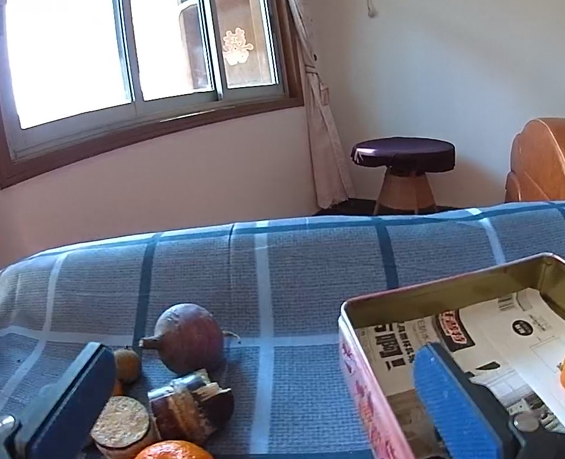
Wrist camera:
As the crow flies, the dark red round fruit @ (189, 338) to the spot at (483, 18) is 2.46 meters.
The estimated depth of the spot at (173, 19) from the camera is 1.42 meters.
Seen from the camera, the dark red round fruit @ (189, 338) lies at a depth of 0.22 meters.
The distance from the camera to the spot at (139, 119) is 1.30 meters.
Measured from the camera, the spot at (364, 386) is 0.17 meters away.
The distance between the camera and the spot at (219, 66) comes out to 1.65 meters.
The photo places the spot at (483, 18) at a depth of 1.73 meters.
